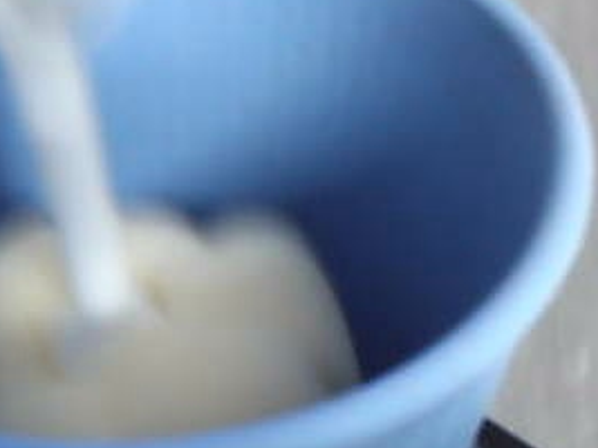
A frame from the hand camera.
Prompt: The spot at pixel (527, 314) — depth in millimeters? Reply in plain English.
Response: About 71 mm.

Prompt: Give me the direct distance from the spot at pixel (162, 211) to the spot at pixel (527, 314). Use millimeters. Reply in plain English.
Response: The distance is about 71 mm.

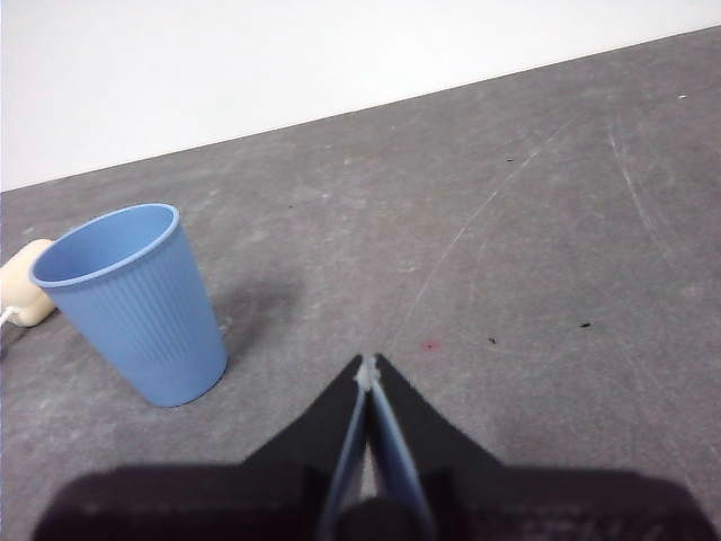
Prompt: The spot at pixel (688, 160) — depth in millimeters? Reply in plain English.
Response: About 400 mm.

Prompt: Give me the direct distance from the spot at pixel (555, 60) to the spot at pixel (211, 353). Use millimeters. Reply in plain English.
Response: The distance is about 603 mm.

